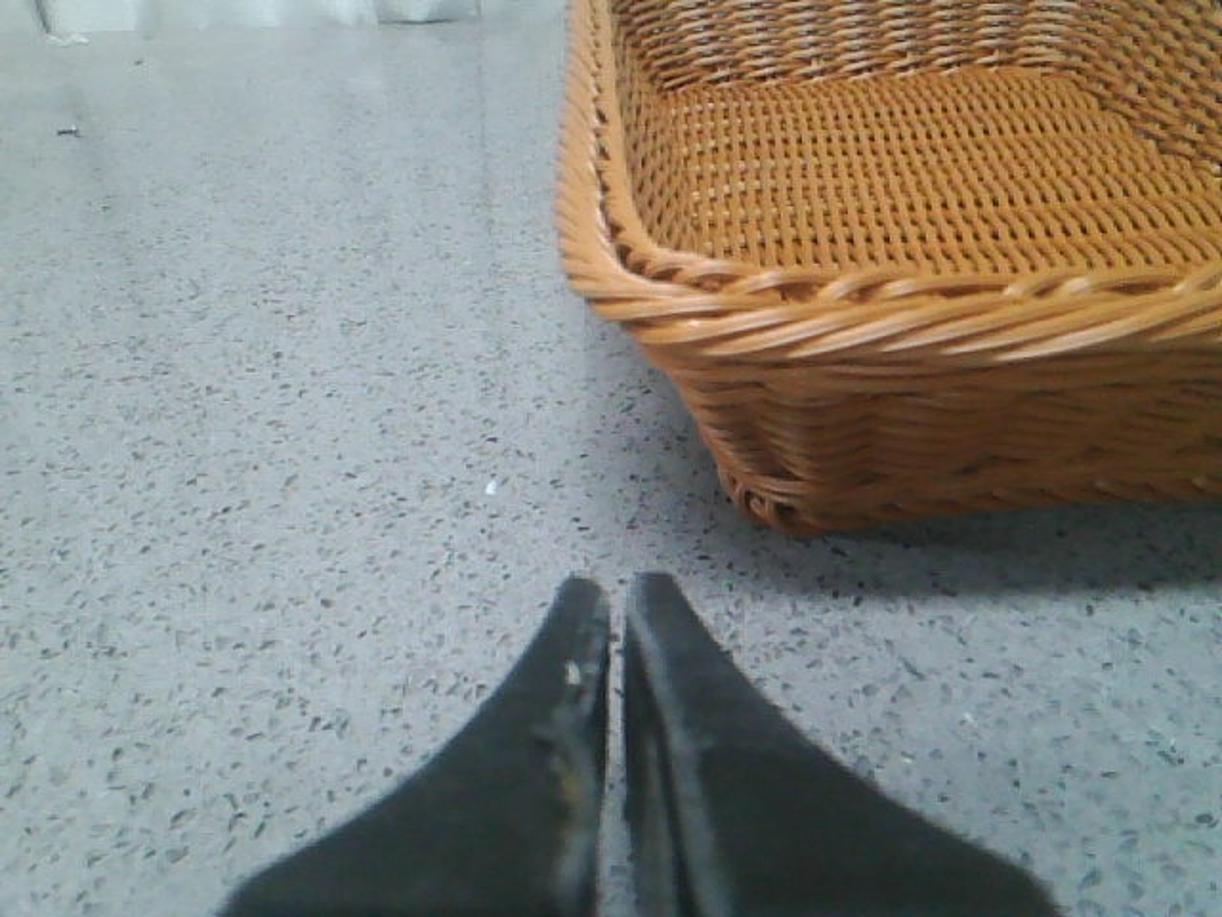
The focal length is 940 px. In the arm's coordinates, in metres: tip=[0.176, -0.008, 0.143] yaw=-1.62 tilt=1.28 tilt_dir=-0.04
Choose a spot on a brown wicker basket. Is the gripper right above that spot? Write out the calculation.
Brown wicker basket: at (905, 237)
Where the gripper would land: (608, 861)
Gap right in the image: about 0.090 m
Gap up in the image: about 0.191 m
Image right, in the arm's axes = (cos(yaw), sin(yaw)) = (cos(-1.62), sin(-1.62)) = (-0.049, -0.999)
Image up, in the arm's axes = (-sin(yaw), cos(yaw)) = (0.999, -0.049)
Move = gap right * image right + gap up * image up = 0.090 * (-0.049, -0.999) + 0.191 * (0.999, -0.049) = (0.186, -0.099) m
Target = tip + move = (0.176, -0.008) + (0.186, -0.099) = (0.362, -0.107) m
Length of the move = sqrt(0.186^2 + (-0.099)^2) = 0.211 m
Lined up (within 0.02 m)? 0.211 >= 0.02, so no
